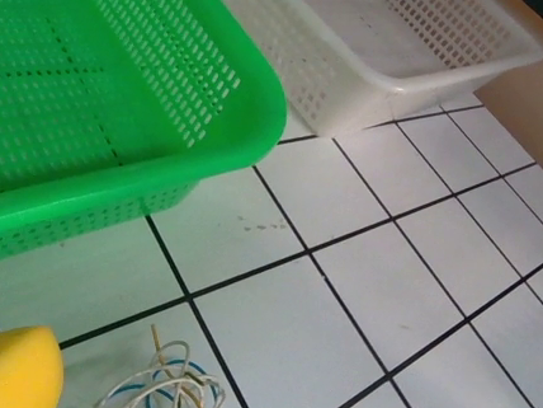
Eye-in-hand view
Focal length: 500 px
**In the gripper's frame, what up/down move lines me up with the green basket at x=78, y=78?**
down: 0.031 m

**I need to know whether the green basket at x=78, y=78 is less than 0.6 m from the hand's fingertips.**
yes

